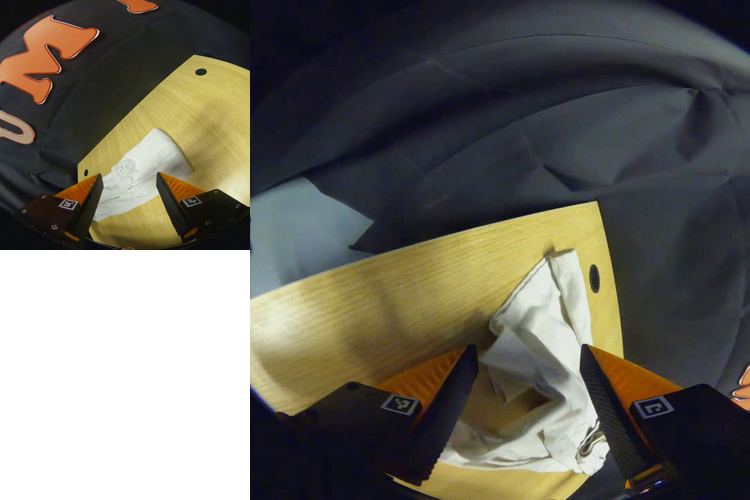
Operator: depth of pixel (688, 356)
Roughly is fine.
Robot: 35cm.
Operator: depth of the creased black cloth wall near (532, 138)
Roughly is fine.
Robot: 34cm.
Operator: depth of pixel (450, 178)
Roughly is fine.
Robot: 44cm.
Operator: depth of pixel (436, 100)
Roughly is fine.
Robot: 29cm.
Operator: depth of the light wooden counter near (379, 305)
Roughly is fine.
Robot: 12cm.
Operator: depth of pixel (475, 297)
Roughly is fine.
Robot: 18cm.
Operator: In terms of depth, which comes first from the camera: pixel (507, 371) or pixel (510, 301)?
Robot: Pixel (507, 371).
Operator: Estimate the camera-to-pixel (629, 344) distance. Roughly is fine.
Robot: 48cm.
